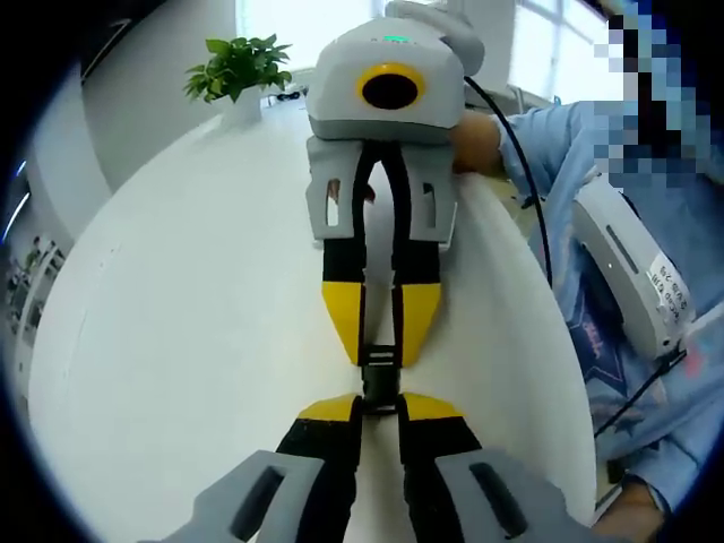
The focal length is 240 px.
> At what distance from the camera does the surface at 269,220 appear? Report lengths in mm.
roughly 227 mm
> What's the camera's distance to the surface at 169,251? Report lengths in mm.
roughly 206 mm
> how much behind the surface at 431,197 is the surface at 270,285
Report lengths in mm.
roughly 69 mm
